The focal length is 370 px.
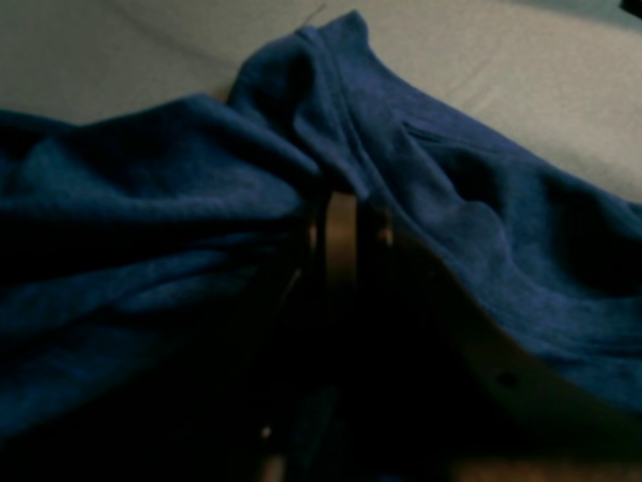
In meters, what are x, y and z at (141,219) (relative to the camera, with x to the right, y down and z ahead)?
(-0.047, -0.006, 0.103)

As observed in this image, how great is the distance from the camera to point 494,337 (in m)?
0.061

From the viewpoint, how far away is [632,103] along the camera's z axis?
0.171m

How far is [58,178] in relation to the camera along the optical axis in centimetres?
10.6

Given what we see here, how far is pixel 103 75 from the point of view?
0.419 feet

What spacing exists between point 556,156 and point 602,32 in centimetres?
11.0

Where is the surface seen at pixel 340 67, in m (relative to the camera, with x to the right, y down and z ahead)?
(0.007, -0.062, 0.131)

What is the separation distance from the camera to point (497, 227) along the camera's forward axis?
11.8 cm

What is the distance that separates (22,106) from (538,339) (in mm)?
175

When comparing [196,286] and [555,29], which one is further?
[555,29]

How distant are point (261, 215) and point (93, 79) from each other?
0.075 m

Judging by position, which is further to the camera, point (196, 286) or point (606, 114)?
point (606, 114)

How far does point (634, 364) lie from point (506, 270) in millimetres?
53

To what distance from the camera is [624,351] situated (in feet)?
0.369

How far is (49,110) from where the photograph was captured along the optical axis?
0.120 metres

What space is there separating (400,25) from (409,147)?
0.076 meters

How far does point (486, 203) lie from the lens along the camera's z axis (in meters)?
0.124

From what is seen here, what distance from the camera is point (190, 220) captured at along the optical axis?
105 millimetres

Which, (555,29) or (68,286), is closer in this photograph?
(68,286)

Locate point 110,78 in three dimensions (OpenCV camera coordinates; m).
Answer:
(-0.069, -0.054, 0.128)
